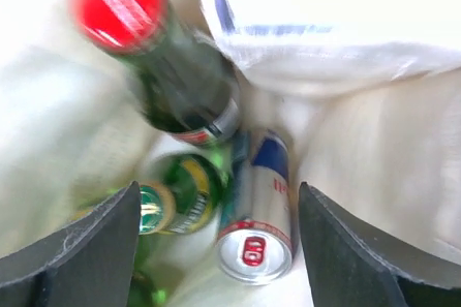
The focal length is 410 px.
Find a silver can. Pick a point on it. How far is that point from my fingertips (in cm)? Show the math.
Where the fingertips would meet: pixel (218, 195), depth ≈ 14.9 cm
Silver can: pixel (253, 243), depth ≈ 26.2 cm
Forward = object depth - fingertip depth = 26.2 - 14.9 = 11.3 cm
Right of the fingertips ≈ 2.1 cm
Down from the fingertips ≈ 4.7 cm
Distance = √(forward² + right² + down²) = √(11.3² + 2.1² + 4.7²) = 12.4 cm
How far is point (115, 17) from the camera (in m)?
0.11
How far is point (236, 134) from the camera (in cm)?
35.9
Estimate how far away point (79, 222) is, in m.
0.11
